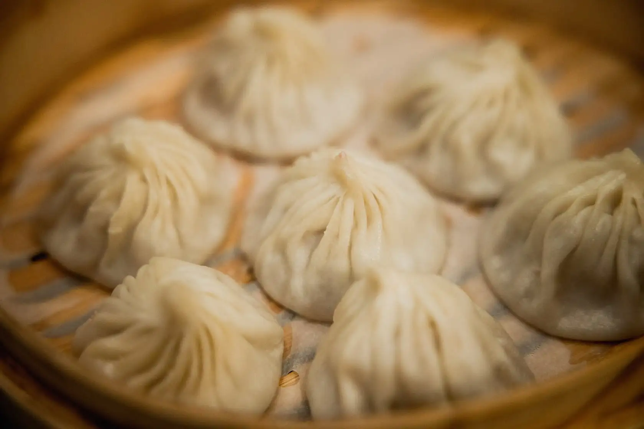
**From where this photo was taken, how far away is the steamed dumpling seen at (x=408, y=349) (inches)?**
~8.6 in.

